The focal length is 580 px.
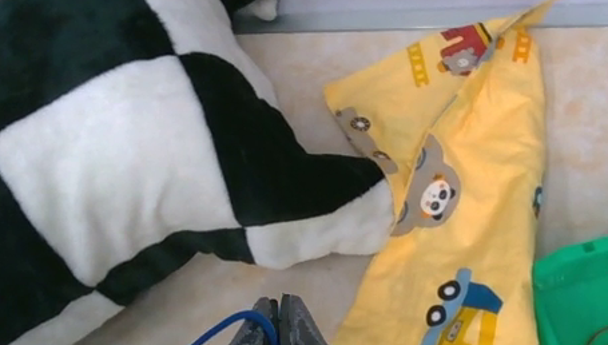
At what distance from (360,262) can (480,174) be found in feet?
0.41

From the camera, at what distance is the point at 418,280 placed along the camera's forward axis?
0.46 m

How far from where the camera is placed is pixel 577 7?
0.54 metres

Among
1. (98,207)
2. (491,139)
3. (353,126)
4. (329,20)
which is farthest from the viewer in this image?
(329,20)

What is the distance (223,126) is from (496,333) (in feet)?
0.78

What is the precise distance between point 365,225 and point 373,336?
9.1 cm

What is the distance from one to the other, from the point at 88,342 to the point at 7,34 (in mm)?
285

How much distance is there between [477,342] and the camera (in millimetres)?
391

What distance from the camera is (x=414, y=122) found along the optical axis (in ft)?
1.72

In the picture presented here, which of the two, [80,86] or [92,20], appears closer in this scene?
[80,86]

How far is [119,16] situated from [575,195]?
0.39 meters

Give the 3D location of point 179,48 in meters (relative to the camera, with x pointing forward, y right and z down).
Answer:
(0.435, -0.092, -0.090)

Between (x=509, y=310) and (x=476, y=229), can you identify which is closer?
(x=509, y=310)

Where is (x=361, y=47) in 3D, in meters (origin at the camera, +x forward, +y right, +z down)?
(0.588, 0.057, -0.123)

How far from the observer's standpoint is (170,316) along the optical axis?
0.53 m

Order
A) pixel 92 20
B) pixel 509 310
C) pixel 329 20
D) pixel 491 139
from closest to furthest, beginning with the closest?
pixel 509 310 < pixel 92 20 < pixel 491 139 < pixel 329 20

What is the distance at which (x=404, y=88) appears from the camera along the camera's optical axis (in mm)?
547

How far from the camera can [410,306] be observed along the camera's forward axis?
0.45 m

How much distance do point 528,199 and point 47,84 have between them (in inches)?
14.36

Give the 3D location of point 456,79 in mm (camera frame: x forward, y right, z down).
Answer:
(532, 137, -83)

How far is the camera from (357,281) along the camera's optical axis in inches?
19.34

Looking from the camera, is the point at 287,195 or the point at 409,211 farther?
the point at 409,211

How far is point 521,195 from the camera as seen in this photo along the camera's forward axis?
0.44 metres
